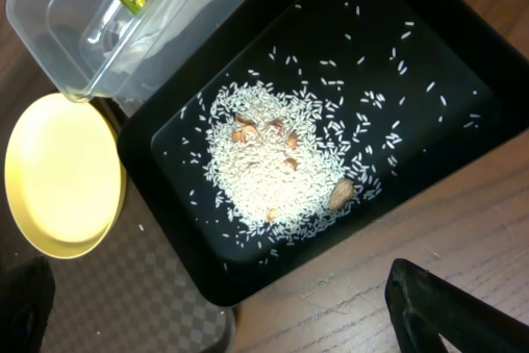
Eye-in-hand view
The Euclidean distance from the gripper fingertips to the black tray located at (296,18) is 255 mm.
